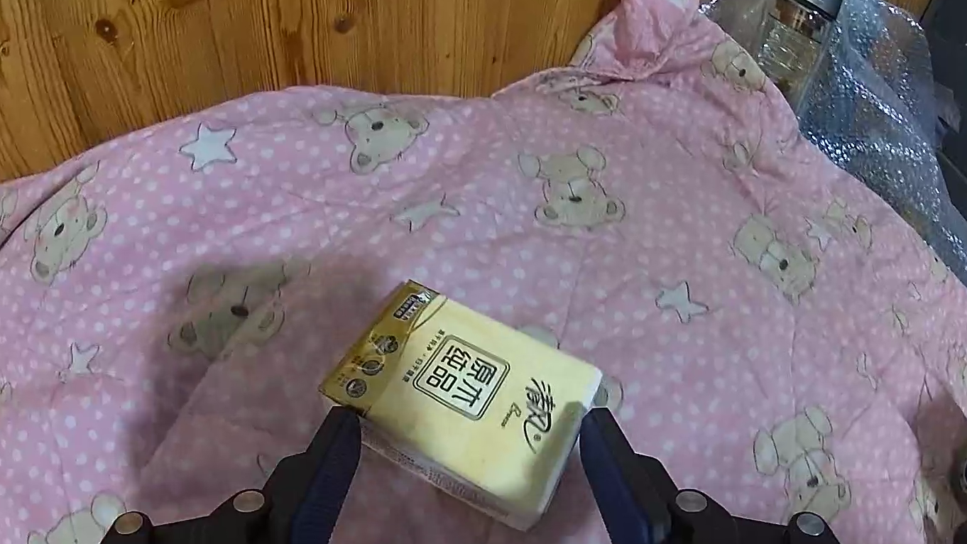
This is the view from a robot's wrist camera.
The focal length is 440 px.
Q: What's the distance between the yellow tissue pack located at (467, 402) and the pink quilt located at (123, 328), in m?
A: 0.149m
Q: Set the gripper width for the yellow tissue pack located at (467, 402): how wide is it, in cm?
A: 7.3cm
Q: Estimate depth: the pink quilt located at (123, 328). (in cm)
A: 14.3cm
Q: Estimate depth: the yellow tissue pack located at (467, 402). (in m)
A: 0.123m
